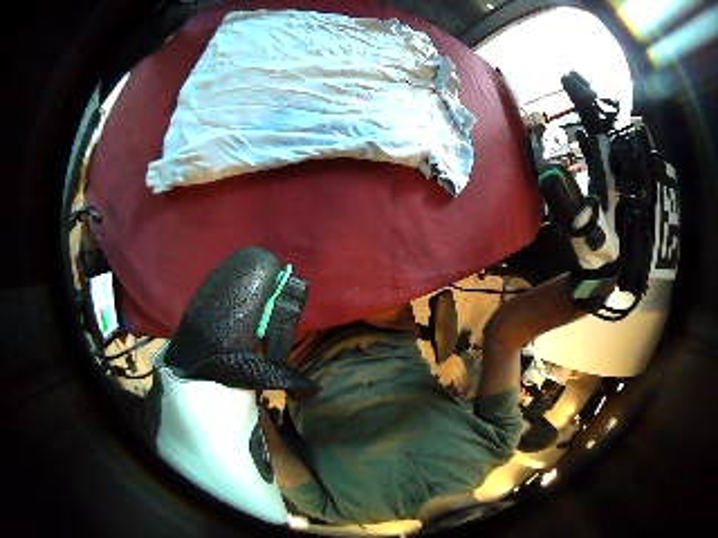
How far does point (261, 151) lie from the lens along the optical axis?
18.2 centimetres
